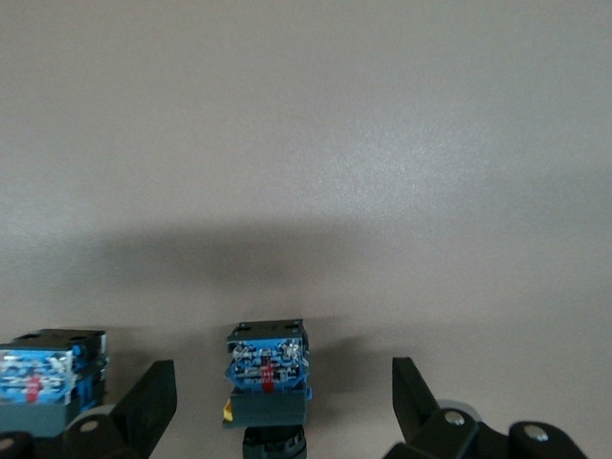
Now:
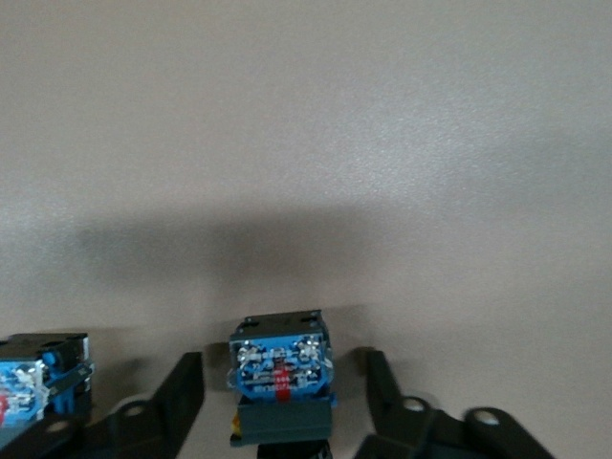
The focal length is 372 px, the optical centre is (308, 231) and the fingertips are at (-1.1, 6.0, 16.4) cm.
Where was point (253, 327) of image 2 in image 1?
[246, 331]
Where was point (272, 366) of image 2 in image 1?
[260, 362]
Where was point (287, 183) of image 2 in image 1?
[285, 201]
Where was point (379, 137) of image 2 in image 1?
[375, 163]
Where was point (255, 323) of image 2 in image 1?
[248, 328]
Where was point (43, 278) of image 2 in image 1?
[71, 283]
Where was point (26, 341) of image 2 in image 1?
[55, 335]
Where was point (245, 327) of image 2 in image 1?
[239, 331]
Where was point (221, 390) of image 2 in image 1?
[219, 380]
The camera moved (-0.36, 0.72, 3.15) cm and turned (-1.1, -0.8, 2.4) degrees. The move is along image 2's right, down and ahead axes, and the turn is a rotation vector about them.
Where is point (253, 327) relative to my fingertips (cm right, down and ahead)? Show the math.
In image 1: (246, 331)
Lens distortion: small
With the camera's turn undone = (246, 331) rotated by (1.1, 0.8, -2.4) degrees = (256, 326)
Shift in x = 256 - 253 = 3 px, too small to triangulate
Estimated depth ≈ 14.5 cm
Right of the camera = (x - centre x) * depth / focal length = (253 - 308) * 14.5 / 372 = -2.1 cm
Down from the camera = (y - centre y) * depth / focal length = (327 - 231) * 14.5 / 372 = 3.7 cm
Offset = (right, down, depth) - fingertips = (-2.1, 3.7, 14.5) - (-1.1, 6.0, 16.4) = (-1.0, -2.3, -1.9) cm
Would closing now pinch that exact spot? no
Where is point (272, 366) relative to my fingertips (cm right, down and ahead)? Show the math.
In image 1: (260, 362)
Lens distortion: small
With the camera's turn undone = (260, 362) rotated by (1.1, 0.8, -2.4) degrees = (271, 356)
Shift in y = 356 - 366 = -10 px
Pixels from centre = 356 - 231 = 125 px
Depth = (focal length * move down - pixels from centre * move ahead) / shift = (372 * 0.72 - 125 * 3.15) / (-10) = (267.84 - 393.75) / (-10) = -125.91 / (-10) = 12.6 cm
Right of the camera = (x - centre x) * depth / focal length = (272 - 308) * 12.6 / 372 = -1.2 cm
Down from the camera = (y - centre y) * depth / focal length = (366 - 231) * 12.6 / 372 = 4.6 cm
Offset = (right, down, depth) - fingertips = (-1.2, 4.6, 12.6) - (-1.1, 6.0, 16.4) = (-0.1, -1.4, -3.8) cm
Would closing now pinch that exact spot? maybe
